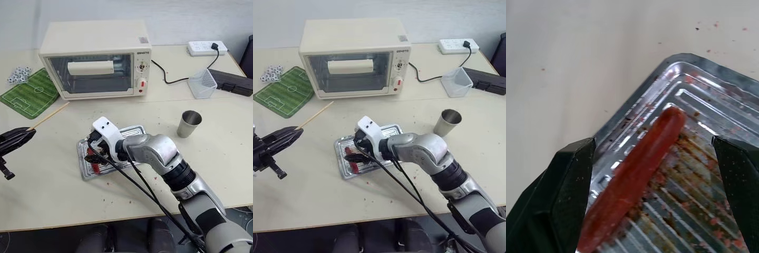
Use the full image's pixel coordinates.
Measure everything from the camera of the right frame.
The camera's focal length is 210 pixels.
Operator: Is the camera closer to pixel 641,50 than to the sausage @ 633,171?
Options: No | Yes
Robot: No
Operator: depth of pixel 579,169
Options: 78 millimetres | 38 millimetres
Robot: 78 millimetres
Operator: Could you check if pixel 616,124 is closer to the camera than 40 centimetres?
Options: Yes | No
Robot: Yes
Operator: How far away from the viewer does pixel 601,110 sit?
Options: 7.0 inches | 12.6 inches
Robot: 7.0 inches
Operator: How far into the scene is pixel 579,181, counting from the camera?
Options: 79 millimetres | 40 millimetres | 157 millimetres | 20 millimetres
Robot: 79 millimetres
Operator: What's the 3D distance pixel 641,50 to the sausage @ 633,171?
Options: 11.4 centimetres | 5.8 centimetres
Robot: 11.4 centimetres
